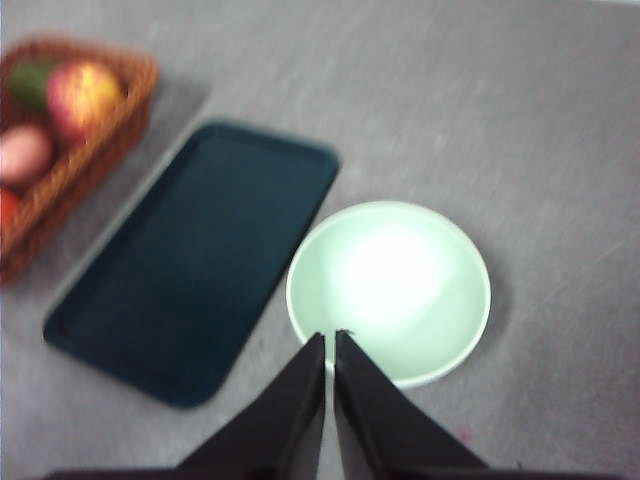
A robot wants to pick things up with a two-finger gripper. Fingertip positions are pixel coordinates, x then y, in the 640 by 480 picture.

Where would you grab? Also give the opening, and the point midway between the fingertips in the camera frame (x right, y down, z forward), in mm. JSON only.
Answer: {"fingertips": [[409, 273], [434, 211]], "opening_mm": 62, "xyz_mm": [74, 2, 356]}

